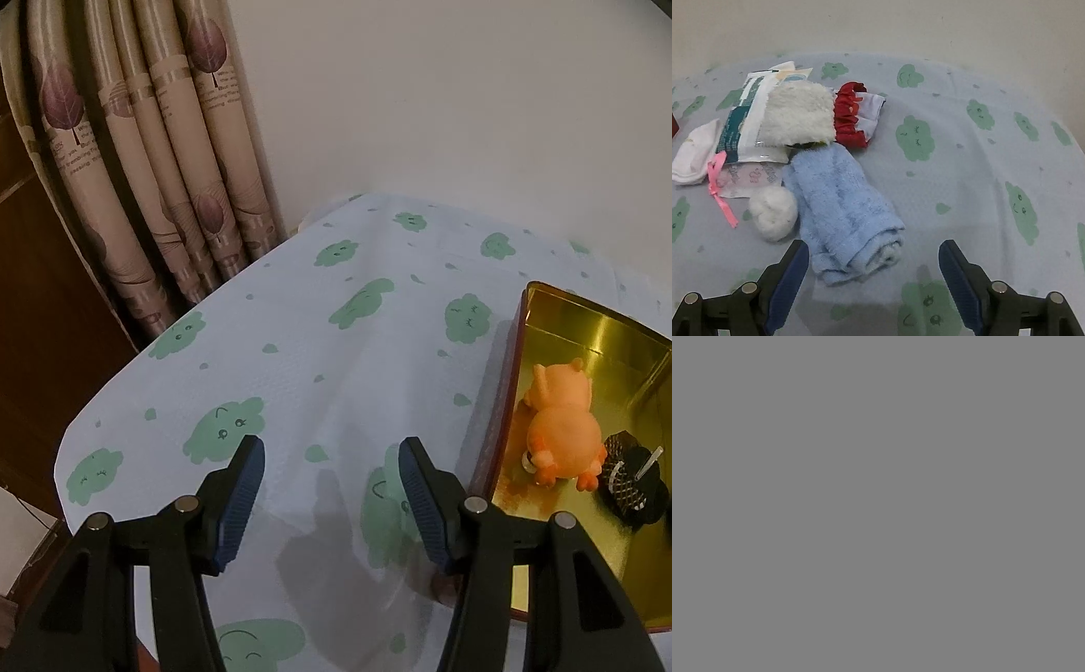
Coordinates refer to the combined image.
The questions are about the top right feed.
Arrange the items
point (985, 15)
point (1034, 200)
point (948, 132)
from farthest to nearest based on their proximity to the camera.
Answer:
point (985, 15), point (948, 132), point (1034, 200)

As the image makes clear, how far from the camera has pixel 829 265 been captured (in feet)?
0.41

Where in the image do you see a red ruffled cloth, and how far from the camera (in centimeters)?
(850, 114), 22.1 centimeters

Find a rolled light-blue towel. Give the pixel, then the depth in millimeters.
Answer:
(846, 207), 139 millimeters

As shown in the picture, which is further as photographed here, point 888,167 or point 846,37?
point 846,37

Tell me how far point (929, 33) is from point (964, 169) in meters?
0.28

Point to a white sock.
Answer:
(693, 157)

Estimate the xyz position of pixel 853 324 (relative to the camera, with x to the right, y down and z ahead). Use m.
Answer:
(-0.016, 0.103, 0.118)

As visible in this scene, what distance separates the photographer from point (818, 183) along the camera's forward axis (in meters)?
0.15

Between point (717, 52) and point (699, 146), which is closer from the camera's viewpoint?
point (699, 146)

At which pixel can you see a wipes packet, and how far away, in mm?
(747, 122), 194 mm

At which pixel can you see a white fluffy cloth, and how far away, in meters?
(800, 114), 0.160 meters

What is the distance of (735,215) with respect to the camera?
0.534ft

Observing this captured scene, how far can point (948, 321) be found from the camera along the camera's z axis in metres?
0.12

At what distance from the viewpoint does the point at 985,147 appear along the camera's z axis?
0.24 meters

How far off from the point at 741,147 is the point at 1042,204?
323 millimetres

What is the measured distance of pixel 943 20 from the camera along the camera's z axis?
31.7 cm

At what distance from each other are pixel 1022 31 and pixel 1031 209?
0.34 m

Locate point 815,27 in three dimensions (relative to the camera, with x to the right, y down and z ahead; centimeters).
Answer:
(-11.8, -27.1, 34.8)

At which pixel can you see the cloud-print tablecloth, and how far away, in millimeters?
(982, 193), 196 millimeters

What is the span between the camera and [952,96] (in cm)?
31.3

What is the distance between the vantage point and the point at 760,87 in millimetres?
215

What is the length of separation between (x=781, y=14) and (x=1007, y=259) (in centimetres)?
51.0
